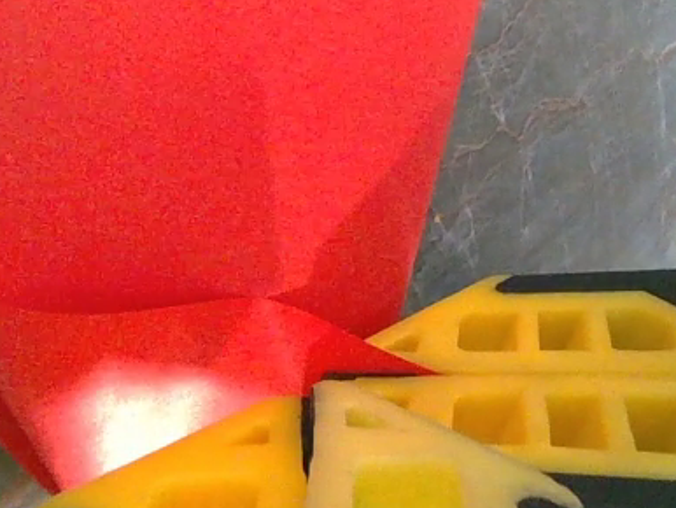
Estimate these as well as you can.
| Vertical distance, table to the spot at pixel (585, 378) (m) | 0.041 |
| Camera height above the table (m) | 0.087 |
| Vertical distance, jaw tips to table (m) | 0.023 |
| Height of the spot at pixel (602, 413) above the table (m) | 0.046 |
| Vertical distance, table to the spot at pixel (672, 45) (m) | 0.000 |
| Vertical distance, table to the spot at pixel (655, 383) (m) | 0.049 |
